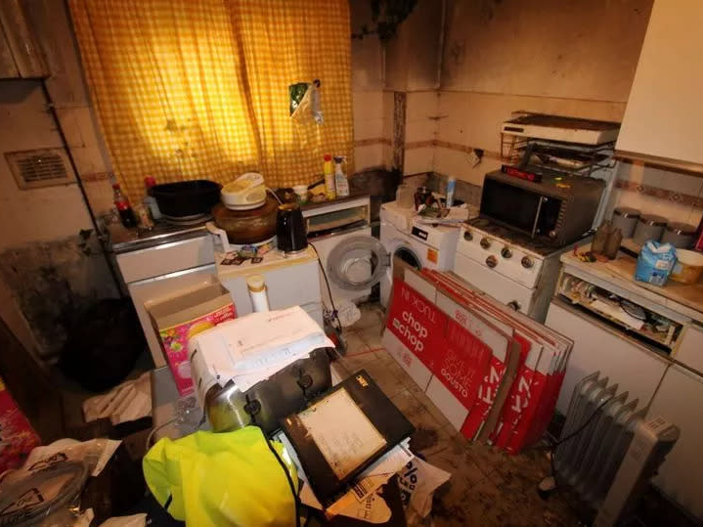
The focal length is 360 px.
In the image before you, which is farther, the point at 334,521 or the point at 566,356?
the point at 566,356

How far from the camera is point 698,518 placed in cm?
180

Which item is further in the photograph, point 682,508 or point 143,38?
point 143,38

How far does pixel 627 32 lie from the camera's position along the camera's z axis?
2.06m

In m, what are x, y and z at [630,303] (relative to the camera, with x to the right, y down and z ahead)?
(1.58, 0.23, 1.99)

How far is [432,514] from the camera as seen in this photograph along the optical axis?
75.9 inches

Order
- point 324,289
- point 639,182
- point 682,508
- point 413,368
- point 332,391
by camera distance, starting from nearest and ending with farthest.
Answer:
point 332,391 → point 682,508 → point 639,182 → point 413,368 → point 324,289

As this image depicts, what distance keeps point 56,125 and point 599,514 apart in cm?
391

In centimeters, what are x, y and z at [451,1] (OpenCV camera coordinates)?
(85, -222, 305)

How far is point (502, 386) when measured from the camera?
2.13m

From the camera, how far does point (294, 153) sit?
124 inches

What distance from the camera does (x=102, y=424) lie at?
8.26ft

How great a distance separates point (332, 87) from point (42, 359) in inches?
126

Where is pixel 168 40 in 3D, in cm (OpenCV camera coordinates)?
(-121, -148, 247)

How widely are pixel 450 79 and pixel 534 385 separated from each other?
2647 mm

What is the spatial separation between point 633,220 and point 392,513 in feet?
7.31

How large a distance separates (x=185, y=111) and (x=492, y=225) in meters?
2.36

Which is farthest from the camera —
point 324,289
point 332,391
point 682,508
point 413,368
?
point 324,289

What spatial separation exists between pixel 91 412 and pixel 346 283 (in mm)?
2094

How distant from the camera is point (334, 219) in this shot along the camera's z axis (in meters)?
3.15

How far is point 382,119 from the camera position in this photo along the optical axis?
141 inches

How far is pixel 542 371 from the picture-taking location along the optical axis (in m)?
2.00
